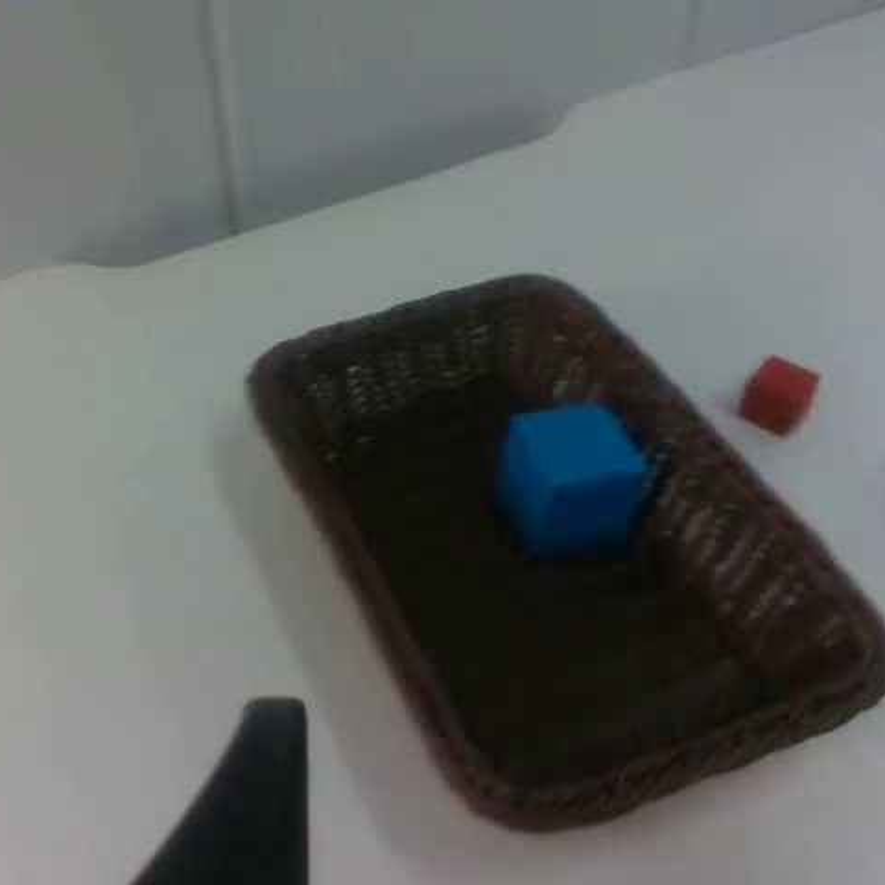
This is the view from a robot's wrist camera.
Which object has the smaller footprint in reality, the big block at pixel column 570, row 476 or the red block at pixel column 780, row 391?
red block
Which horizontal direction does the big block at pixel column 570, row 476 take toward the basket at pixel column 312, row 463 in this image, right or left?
left
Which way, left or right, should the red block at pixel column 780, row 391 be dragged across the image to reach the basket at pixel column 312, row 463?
left
